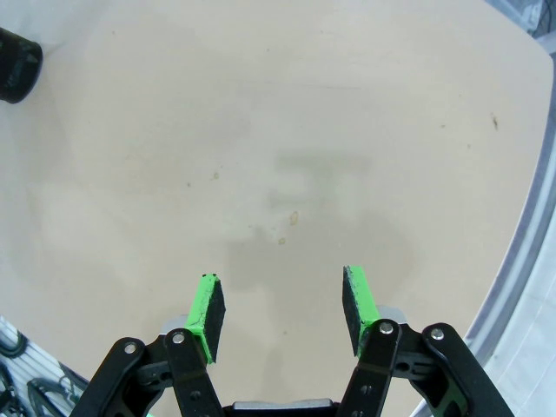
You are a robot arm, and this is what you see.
I want to know how far the spot at (466, 62) is from the camera. Tell me briefly. Answer: 24.8 cm.
Calculate the distance from the spot at (285, 45) to the spot at (33, 188). Tell me briefly. Answer: My estimate is 30.3 cm.
The spot at (320, 336) is how far from the spot at (504, 15)? Tell me briefly. Answer: 40.5 cm or so.
How far is the spot at (504, 15) from me, looking through this camera? Tell me briefly. Answer: It's 23.7 cm away.
Depth estimate for the spot at (43, 243), please. Tell me briefly. Answer: Roughly 28.0 cm from the viewpoint.
